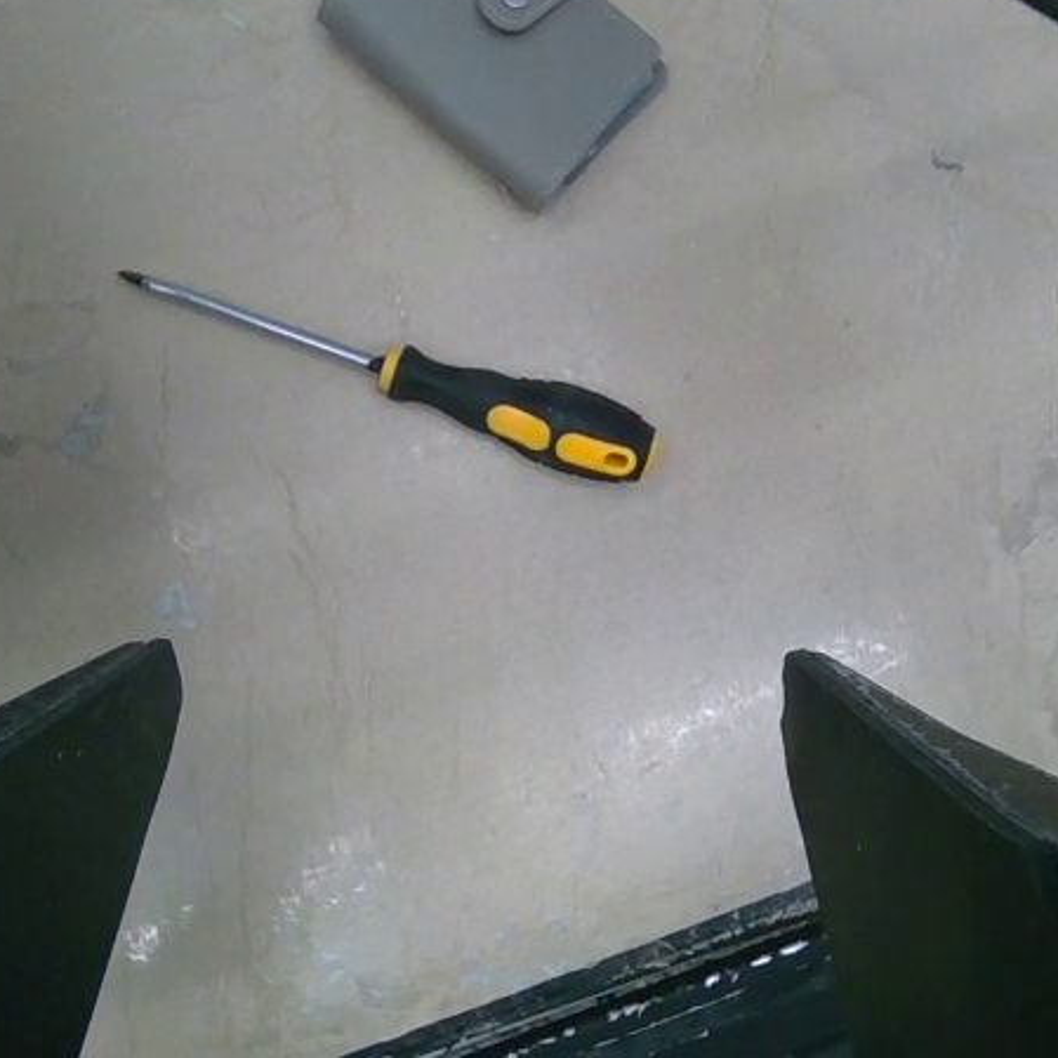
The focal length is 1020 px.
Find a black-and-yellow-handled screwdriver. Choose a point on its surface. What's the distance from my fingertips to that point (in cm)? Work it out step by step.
Where the fingertips would meet: pixel (474, 668), depth ≈ 14.8 cm
Black-and-yellow-handled screwdriver: pixel (566, 427), depth ≈ 35.4 cm
Ahead = object depth − fingertip depth = 35.4 − 14.8 = 20.6 cm
Right of the fingertips ≈ 2.1 cm
Down from the fingertips ≈ -5.0 cm
Straight-line distance = √(ahead² + right² + down²) = √(20.6² + 2.1² + (-5.0)²) = 21.3 cm
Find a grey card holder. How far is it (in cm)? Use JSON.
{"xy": [467, 10], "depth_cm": 35.5}
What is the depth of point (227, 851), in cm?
37.0
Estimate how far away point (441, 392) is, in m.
0.358
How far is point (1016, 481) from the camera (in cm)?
40.8
